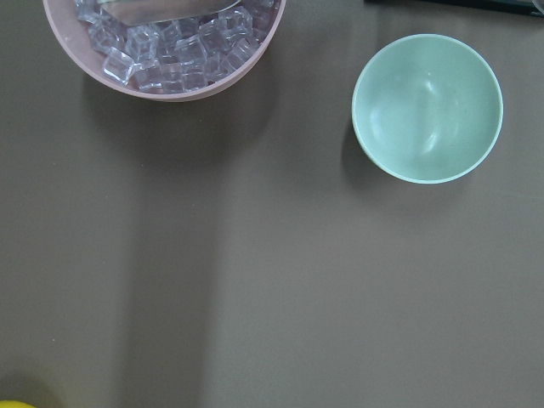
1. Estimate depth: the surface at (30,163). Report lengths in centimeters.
40.8
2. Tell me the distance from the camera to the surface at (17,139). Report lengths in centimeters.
40.9
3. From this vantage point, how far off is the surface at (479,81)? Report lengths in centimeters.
36.6
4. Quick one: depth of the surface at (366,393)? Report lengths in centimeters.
40.7
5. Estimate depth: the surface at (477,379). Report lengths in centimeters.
40.7
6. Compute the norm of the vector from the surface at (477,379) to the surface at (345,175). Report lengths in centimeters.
25.3
